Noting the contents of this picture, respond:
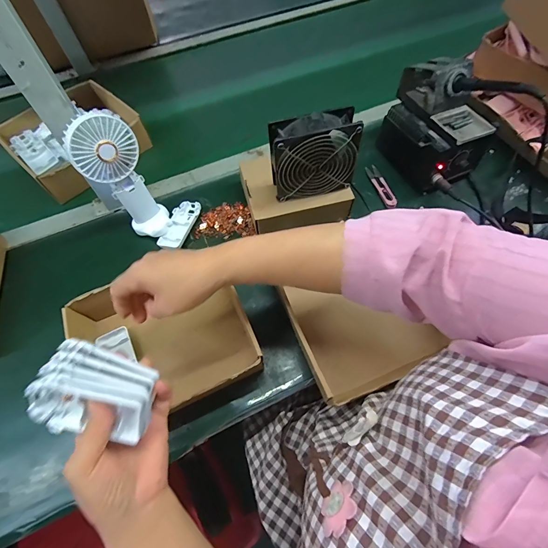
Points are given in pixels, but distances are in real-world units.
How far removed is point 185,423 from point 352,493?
0.233 m

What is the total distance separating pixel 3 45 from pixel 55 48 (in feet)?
1.607

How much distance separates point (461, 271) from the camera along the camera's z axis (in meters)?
0.269

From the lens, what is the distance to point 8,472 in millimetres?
397

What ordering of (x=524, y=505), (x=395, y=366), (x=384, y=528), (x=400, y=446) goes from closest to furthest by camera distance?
(x=524, y=505) < (x=384, y=528) < (x=400, y=446) < (x=395, y=366)

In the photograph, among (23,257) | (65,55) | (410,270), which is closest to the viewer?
(410,270)

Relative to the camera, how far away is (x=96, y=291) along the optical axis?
42.9cm

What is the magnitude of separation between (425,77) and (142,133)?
0.517 meters

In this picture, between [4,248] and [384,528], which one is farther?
[4,248]

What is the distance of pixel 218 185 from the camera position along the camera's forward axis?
587 mm

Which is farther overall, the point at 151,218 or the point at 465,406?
the point at 151,218

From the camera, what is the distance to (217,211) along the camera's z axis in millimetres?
562

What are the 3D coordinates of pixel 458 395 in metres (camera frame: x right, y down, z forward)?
(0.137, 0.091, 0.241)

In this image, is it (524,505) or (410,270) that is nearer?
(524,505)

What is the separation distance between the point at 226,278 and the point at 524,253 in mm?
249

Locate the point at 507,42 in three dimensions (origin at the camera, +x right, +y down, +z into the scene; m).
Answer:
(0.435, -0.432, 0.602)

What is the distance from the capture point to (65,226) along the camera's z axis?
0.550 meters

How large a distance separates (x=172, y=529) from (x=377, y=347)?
312mm

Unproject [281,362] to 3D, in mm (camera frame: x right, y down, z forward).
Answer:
(11, 124, 450)

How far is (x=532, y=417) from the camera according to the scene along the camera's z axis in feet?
0.635

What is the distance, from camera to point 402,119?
1.810 ft

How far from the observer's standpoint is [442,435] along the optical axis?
216 mm
